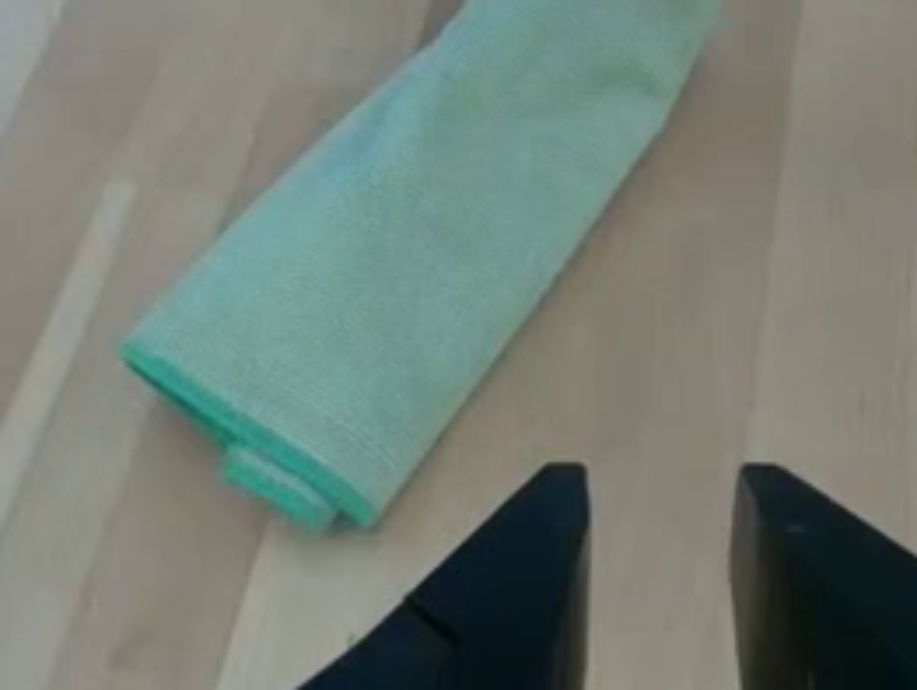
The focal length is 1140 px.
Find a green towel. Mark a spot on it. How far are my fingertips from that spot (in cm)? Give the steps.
Where the fingertips would meet: at (665, 525), depth: about 11.0 cm
Green towel: at (344, 313), depth: about 35.3 cm
Ahead = object depth - fingertip depth = 35.3 - 11.0 = 24.3 cm
Right of the fingertips: about -7.7 cm
Down from the fingertips: about -2.3 cm
Straight-line distance = sqrt(ahead^2 + right^2 + down^2) = sqrt(24.3^2 + (-7.7)^2 + (-2.3)^2) = 25.6 cm
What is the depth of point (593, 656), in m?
0.329
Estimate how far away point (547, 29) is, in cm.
38.4
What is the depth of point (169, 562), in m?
0.342
